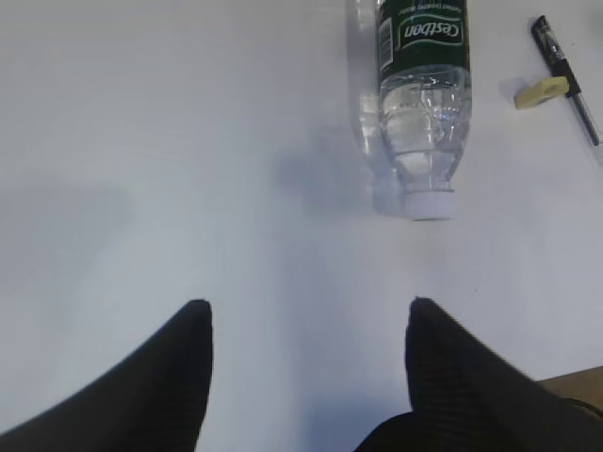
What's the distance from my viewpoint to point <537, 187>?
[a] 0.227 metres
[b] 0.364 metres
[b] 0.364 metres
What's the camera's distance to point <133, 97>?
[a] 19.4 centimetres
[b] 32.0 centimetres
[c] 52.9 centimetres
[b] 32.0 centimetres
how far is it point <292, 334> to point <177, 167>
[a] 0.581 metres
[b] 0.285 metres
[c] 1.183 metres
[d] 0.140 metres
[d] 0.140 metres
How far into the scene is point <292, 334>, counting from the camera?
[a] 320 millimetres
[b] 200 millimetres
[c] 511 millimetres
[a] 320 millimetres
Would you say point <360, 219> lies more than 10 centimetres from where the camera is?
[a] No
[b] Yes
[b] Yes
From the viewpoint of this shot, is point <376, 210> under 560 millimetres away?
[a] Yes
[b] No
[a] Yes
